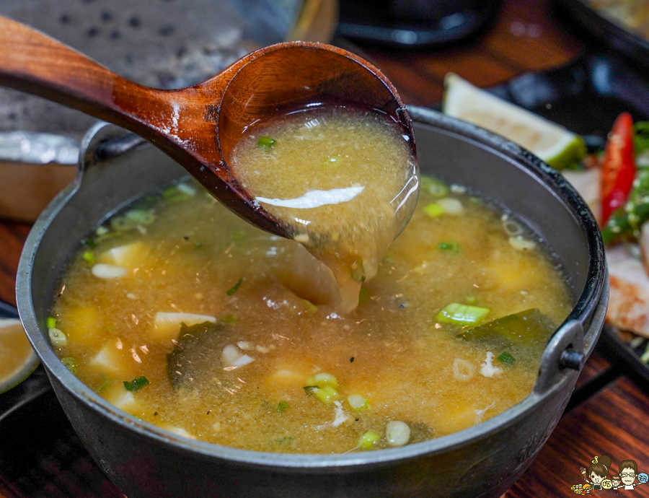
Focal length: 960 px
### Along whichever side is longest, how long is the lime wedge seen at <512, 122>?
About 2.6in.

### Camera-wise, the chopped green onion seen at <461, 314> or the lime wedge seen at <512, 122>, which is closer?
The chopped green onion.

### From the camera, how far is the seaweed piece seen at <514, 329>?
About 11.0in.

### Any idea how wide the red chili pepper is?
About 0.5in.

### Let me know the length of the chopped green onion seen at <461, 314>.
About 0.6in.

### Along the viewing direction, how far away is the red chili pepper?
About 15.3in.

